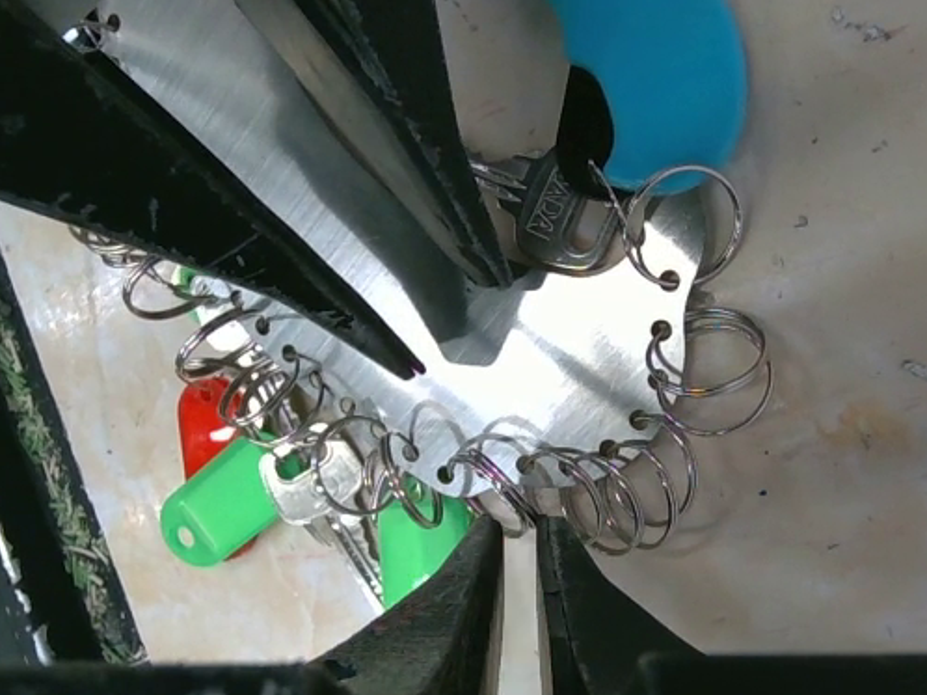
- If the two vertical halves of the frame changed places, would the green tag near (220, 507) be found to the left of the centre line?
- no
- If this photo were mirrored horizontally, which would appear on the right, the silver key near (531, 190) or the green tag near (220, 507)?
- the green tag
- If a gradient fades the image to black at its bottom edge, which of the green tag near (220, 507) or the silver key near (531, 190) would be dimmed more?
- the green tag
